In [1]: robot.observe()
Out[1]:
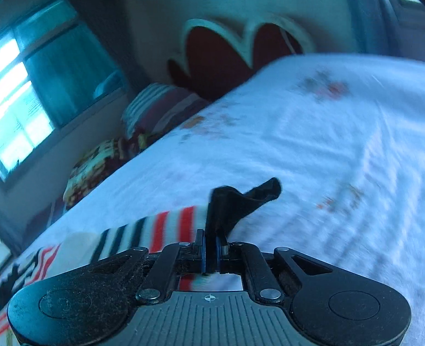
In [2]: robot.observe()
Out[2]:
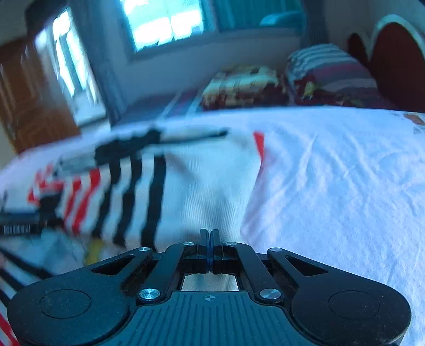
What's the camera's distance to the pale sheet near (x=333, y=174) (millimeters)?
About 218 mm.
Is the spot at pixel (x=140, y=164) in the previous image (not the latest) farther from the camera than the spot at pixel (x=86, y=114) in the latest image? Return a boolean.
False
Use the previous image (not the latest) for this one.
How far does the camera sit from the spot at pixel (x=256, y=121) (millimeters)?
About 320 mm.
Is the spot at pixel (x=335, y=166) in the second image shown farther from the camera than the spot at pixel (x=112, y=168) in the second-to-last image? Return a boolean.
False
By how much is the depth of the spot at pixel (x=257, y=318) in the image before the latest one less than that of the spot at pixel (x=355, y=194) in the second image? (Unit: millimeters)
142 mm.
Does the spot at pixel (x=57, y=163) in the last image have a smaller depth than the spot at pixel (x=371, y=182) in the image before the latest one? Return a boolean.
False
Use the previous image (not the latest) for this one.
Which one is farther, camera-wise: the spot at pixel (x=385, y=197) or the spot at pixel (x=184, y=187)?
The spot at pixel (x=184, y=187).
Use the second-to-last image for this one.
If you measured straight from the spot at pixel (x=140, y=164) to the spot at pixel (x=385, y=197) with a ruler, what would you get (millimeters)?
About 400 mm.
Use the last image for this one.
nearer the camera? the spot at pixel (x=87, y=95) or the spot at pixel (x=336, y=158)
The spot at pixel (x=336, y=158).
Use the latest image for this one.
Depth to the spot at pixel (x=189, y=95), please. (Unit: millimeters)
About 1528 mm.
